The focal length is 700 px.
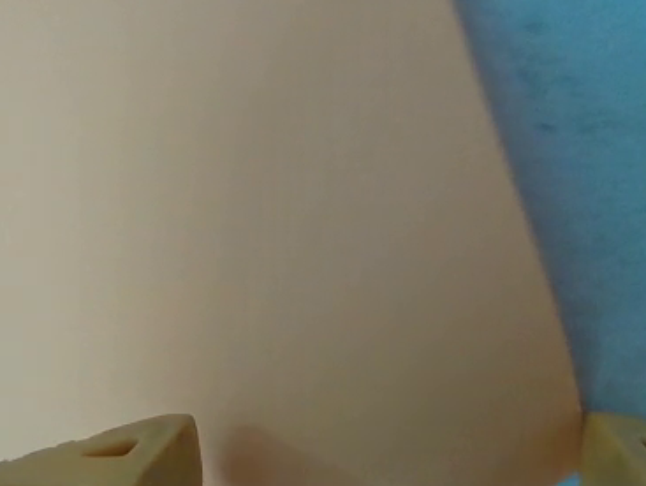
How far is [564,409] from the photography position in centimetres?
9.0

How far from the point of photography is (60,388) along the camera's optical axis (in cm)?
12.1

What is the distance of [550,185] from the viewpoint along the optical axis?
0.280 ft

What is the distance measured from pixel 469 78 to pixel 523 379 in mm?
40

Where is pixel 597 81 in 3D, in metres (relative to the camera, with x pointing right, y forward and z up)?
(0.033, 0.080, 0.019)

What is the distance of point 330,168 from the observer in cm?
9.4

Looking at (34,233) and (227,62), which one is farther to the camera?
(34,233)

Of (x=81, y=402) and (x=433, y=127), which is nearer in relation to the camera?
(x=433, y=127)

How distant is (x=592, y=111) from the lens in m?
0.081

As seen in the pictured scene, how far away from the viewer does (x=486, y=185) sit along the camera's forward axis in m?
0.087

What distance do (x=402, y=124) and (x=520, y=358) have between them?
0.034 m

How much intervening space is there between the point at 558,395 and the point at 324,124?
1.86 inches

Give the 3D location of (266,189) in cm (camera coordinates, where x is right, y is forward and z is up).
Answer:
(-0.8, 9.8, 0.8)

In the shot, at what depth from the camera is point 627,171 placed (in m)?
0.082

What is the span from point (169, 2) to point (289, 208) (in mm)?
33

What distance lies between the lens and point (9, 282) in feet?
0.395

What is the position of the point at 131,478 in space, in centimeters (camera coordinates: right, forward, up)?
(-2.0, 7.7, -2.5)

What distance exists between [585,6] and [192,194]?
0.059 meters

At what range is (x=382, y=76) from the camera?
3.47 inches

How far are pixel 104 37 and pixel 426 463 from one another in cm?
7.7
